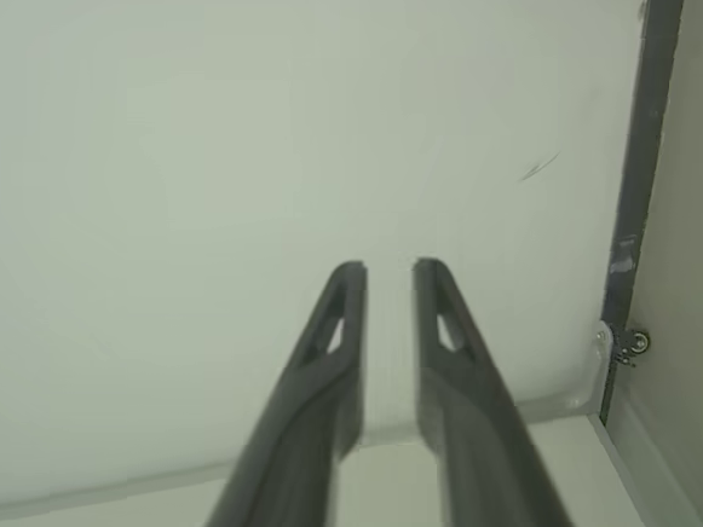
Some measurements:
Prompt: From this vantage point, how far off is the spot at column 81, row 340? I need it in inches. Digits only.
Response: 33.5

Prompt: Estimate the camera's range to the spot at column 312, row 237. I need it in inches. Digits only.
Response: 31.3

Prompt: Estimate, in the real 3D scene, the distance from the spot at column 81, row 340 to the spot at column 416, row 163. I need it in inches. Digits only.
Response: 20.8

